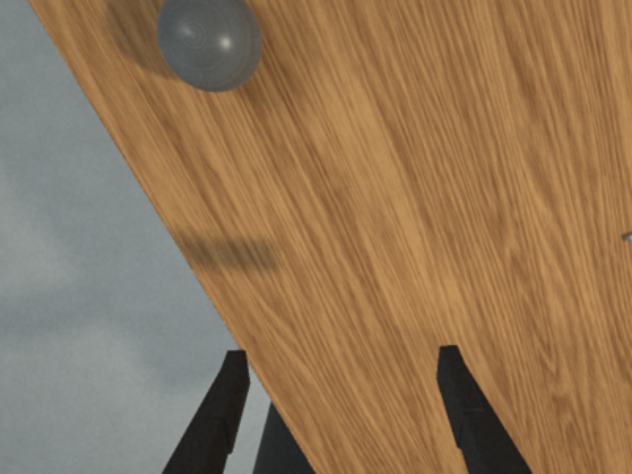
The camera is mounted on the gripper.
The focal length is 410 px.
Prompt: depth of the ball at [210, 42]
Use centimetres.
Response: 15.9 centimetres.

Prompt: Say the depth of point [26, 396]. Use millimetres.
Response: 1582 millimetres from the camera.

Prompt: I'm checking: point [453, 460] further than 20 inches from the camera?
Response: no

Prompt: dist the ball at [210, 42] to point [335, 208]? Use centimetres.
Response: Estimated: 10.0 centimetres.

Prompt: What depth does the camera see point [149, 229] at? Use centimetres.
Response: Close to 128.7 centimetres.

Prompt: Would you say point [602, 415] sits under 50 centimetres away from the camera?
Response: yes

